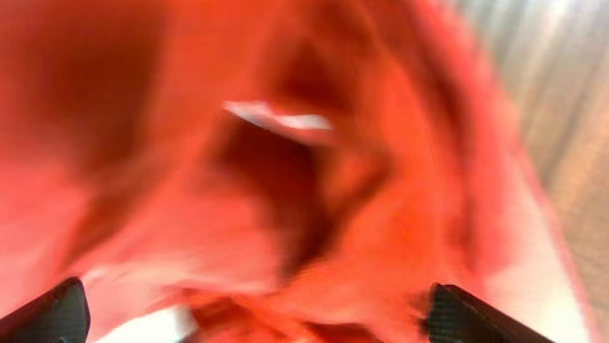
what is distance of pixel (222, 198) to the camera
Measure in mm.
112 millimeters
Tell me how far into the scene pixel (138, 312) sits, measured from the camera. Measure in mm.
145 millimeters
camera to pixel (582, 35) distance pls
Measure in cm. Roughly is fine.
13 centimeters
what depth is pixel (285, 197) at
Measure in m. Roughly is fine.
0.11 meters
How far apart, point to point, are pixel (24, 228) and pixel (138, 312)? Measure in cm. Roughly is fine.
5 centimeters
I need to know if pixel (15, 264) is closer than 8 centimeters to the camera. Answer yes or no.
No
